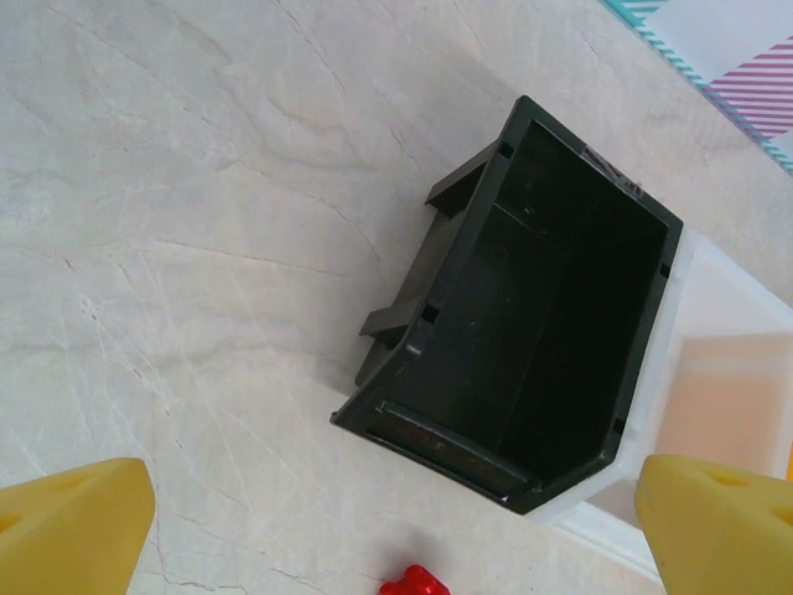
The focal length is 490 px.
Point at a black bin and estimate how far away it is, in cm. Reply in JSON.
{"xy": [497, 378], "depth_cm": 30.0}
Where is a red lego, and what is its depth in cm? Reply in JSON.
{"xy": [414, 577], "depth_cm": 25.3}
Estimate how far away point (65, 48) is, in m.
0.237
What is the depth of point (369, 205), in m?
0.286
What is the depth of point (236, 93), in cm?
26.5
